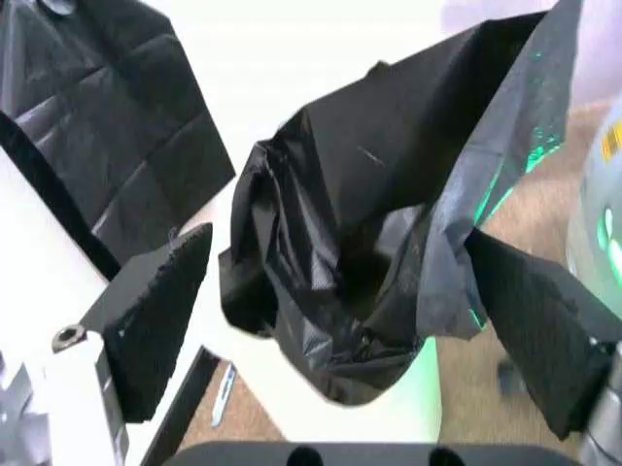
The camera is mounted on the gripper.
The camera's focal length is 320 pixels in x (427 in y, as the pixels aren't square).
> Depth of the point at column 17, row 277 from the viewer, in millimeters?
381 mm
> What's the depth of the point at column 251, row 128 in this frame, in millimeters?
767 mm
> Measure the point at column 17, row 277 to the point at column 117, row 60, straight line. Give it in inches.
10.5 in
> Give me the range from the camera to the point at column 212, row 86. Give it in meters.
0.700 m
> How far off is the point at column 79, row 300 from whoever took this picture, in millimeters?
436 mm
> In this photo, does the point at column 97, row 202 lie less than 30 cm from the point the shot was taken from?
no
